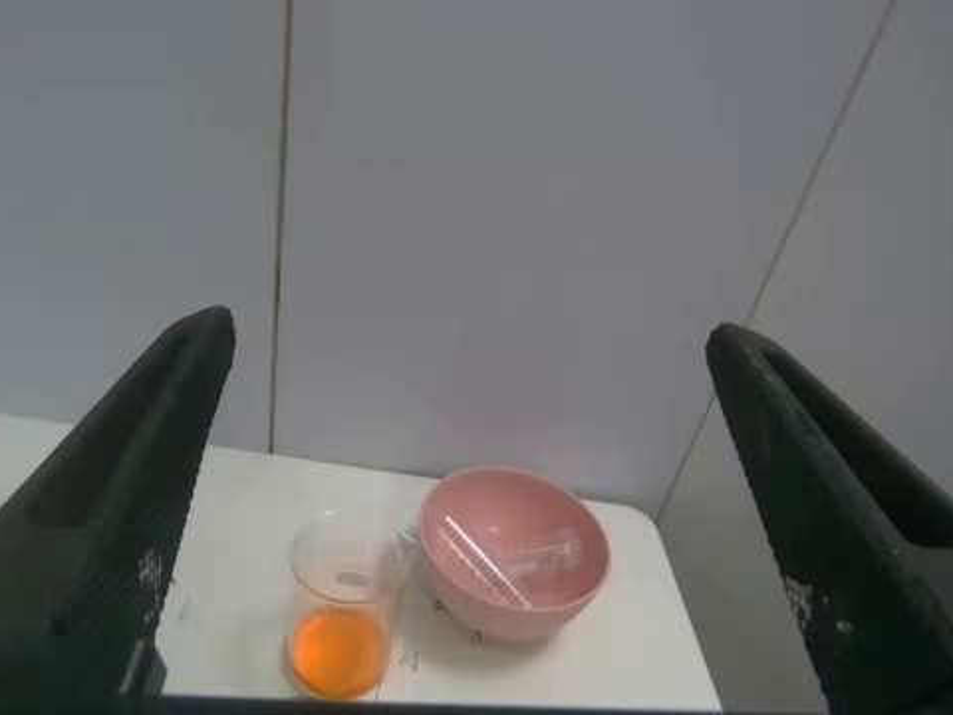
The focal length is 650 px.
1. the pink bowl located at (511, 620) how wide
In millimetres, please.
146 mm
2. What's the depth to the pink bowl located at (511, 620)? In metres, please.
0.445 m
